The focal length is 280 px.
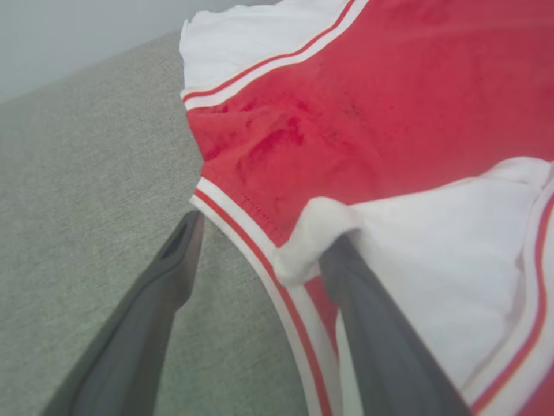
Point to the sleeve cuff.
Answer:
(313,237)

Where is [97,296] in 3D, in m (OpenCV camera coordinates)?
(-0.091, 0.044, 0.139)

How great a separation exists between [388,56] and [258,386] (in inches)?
8.28

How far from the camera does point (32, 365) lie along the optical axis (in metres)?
0.128

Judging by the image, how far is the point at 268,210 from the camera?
145mm

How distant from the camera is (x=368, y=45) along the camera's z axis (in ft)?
0.652

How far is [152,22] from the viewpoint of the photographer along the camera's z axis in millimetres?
402

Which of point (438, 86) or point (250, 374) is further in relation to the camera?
point (438, 86)

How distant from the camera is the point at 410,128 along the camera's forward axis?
0.163 metres

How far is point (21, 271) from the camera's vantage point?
5.94 inches

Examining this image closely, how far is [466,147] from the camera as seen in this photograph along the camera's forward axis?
0.154 metres

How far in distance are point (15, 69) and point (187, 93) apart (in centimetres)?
39.4

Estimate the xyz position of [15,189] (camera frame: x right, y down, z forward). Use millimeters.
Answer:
(-178, -13, 181)

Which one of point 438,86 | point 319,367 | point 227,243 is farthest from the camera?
point 438,86

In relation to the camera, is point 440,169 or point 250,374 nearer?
point 250,374

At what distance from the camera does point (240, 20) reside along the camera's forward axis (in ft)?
0.770

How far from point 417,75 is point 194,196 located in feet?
0.526

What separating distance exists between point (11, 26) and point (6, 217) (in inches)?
13.63
